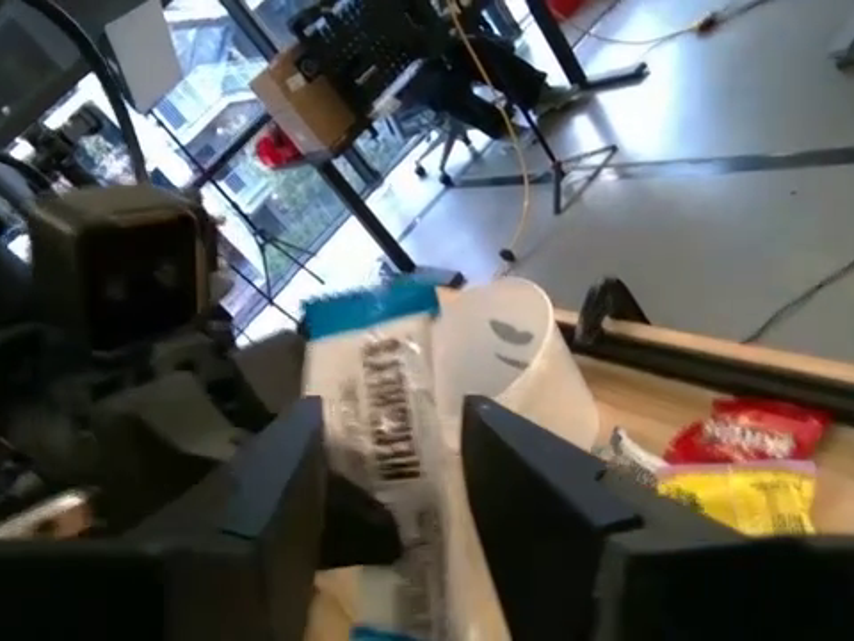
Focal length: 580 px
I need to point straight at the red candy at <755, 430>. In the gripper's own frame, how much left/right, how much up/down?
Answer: 0.248 m right, 0.136 m down
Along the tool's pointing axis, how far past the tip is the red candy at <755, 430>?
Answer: ~0.220 m
